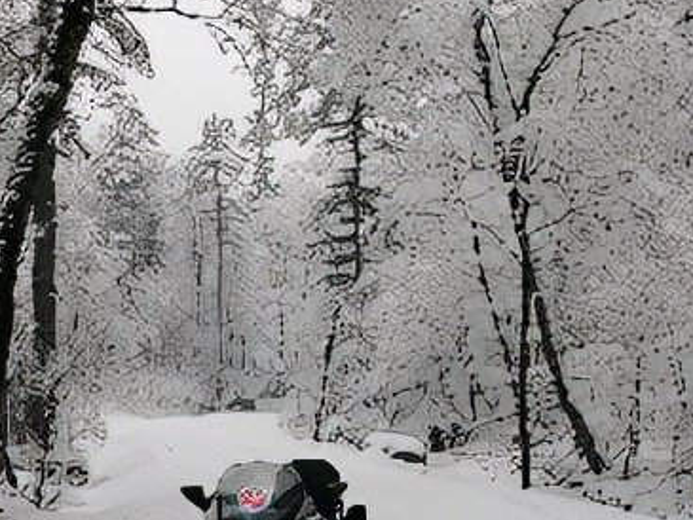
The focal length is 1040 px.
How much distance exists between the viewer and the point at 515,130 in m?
16.2

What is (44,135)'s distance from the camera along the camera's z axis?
11129mm

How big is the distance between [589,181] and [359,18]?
4.86 metres

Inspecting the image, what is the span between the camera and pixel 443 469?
70.8ft

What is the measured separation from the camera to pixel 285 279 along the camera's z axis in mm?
74273

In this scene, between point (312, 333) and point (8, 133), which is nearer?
point (8, 133)

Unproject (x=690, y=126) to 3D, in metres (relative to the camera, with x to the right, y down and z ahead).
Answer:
(5.05, -1.94, 15.88)

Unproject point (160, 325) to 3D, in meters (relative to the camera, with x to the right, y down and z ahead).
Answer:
(-11.71, 4.13, 64.46)

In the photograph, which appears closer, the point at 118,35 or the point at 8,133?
the point at 118,35

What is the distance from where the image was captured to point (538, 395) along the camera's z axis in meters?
20.3

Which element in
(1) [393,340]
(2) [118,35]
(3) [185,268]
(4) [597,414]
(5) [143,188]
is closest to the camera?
(2) [118,35]

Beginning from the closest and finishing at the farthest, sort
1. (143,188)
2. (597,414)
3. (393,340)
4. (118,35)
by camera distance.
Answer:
(118,35)
(597,414)
(393,340)
(143,188)

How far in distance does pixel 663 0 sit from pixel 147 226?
47.3 metres

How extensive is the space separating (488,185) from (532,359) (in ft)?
16.6

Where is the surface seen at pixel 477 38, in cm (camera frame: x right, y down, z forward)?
(200, -339, 1653)

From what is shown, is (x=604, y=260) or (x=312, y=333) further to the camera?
(x=312, y=333)

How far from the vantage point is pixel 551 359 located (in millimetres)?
15891

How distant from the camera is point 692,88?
15602mm

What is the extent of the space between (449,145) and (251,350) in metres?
60.6

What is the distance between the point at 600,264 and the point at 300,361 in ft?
114

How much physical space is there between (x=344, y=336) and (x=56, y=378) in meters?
17.1

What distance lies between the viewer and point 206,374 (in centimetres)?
6863

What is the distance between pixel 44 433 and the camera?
15.3 metres
